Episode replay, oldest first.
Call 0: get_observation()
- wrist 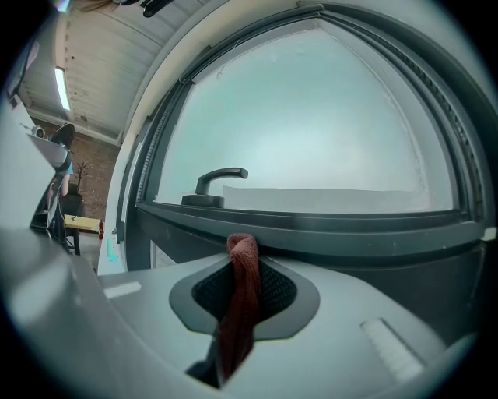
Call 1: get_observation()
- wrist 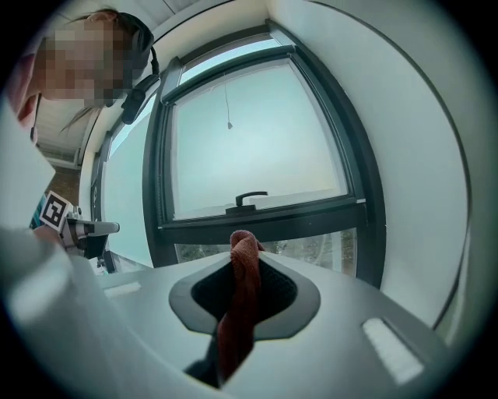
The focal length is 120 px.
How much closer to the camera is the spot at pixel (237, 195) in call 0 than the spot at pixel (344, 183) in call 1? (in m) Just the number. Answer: 0.137
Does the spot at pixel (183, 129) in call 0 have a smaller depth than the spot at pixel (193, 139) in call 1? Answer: yep
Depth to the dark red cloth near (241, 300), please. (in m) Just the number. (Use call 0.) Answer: 0.088
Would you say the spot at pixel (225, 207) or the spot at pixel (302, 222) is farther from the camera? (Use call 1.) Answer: spot at pixel (225, 207)
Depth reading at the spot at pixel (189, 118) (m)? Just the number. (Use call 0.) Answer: 0.429
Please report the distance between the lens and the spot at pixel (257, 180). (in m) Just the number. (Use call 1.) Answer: 0.446
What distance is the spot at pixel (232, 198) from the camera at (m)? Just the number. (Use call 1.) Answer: 0.469
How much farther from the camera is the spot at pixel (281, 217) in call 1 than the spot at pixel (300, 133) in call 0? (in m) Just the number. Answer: 0.174
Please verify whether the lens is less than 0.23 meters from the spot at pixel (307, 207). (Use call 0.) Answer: yep
